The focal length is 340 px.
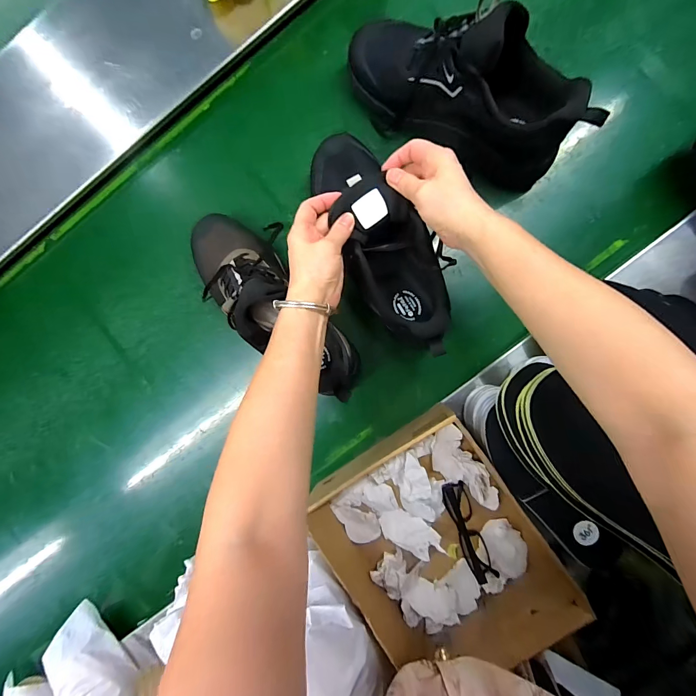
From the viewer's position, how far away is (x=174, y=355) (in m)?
0.529

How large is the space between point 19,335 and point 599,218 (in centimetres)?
89.6

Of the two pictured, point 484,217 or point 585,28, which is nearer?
point 484,217

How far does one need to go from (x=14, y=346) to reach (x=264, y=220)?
1.474 feet

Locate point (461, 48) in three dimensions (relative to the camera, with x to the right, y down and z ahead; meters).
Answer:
(0.119, -0.315, 0.354)

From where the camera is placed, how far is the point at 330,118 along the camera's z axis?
48.9 cm

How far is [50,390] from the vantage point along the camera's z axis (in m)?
0.531

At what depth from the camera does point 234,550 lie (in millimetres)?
220

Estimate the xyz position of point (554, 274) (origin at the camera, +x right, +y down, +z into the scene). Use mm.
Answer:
(164, -58, 268)

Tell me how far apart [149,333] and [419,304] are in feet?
1.377

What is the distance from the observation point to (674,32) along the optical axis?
0.446 meters

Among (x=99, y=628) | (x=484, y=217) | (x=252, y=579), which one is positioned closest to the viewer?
(x=252, y=579)

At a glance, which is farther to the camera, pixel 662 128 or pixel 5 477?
pixel 5 477

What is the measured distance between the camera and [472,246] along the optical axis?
313 millimetres

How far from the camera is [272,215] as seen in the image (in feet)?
1.644

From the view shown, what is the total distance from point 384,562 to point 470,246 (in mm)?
410

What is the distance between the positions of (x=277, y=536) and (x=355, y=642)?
0.243 metres

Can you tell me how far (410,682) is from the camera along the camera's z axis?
0.271 m

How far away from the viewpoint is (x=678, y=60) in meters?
0.449

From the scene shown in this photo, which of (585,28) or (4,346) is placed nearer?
(585,28)

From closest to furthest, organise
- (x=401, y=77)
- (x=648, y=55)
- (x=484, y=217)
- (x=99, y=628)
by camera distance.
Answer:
(x=484, y=217) < (x=401, y=77) < (x=648, y=55) < (x=99, y=628)

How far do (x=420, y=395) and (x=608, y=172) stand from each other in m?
0.403

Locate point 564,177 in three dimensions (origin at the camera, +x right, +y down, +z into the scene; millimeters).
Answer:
(304, -240, 474)
